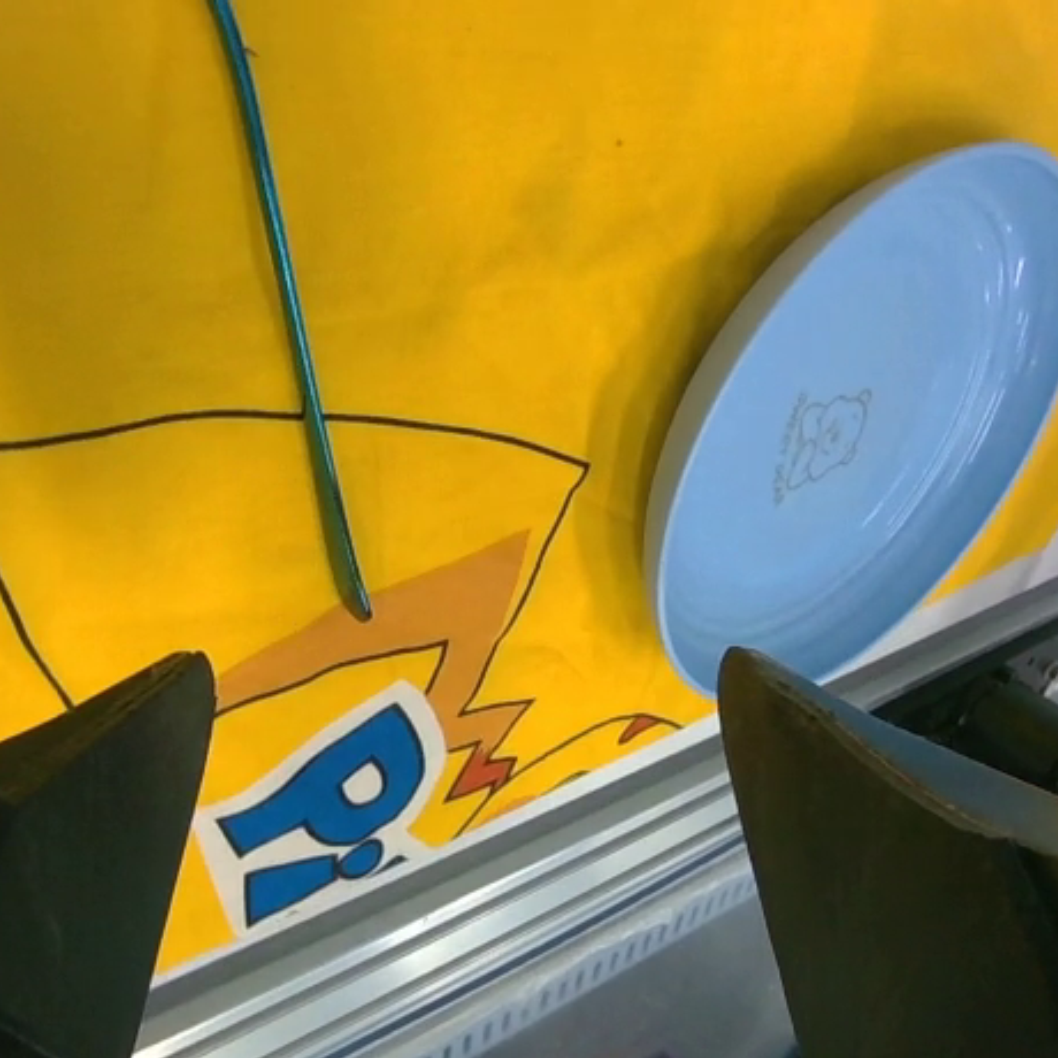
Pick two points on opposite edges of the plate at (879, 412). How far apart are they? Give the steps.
Real size: about 18.7 cm
Opposite edges: (683, 674), (1043, 151)
Size in pixels = sqrt((1043 - 683)^2 + (674 - 151)^2) = 635 px
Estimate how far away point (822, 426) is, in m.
0.308
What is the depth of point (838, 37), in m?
0.228
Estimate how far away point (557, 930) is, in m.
0.410
